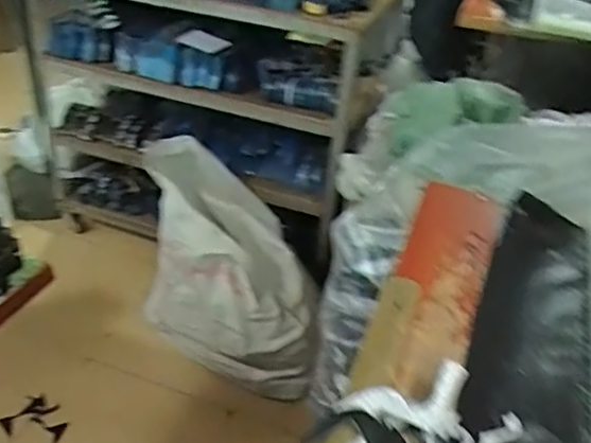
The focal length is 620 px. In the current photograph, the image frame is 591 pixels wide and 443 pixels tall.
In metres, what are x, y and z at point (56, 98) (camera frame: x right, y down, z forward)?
(-0.826, -0.428, 2.154)

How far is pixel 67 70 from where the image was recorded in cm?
186.1

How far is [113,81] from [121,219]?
1.708 feet

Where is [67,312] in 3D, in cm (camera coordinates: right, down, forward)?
(-68.1, 27.1, 185.8)

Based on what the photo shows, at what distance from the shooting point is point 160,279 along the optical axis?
1.76 metres

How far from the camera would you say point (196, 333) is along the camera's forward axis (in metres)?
1.73

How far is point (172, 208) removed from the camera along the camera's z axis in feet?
5.49

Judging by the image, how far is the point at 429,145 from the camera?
1129 millimetres

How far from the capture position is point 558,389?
26.73 inches

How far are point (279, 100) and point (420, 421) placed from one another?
1.40 meters

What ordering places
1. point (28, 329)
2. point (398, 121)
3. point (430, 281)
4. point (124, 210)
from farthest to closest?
point (124, 210)
point (28, 329)
point (398, 121)
point (430, 281)

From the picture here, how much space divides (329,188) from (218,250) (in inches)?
18.05

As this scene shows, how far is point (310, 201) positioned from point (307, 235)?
0.12 metres

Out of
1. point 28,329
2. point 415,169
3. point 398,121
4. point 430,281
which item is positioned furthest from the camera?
point 28,329

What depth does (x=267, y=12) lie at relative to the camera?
1670mm

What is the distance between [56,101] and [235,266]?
98.1 cm

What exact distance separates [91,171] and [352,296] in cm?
138.3

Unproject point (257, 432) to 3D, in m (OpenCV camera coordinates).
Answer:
(-0.107, 0.592, 1.743)

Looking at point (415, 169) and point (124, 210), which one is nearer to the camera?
point (415, 169)

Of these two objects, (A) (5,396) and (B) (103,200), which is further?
(B) (103,200)

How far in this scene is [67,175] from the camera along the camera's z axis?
2.27 m

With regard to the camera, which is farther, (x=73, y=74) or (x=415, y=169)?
(x=73, y=74)

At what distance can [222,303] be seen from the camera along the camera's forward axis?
5.417 feet
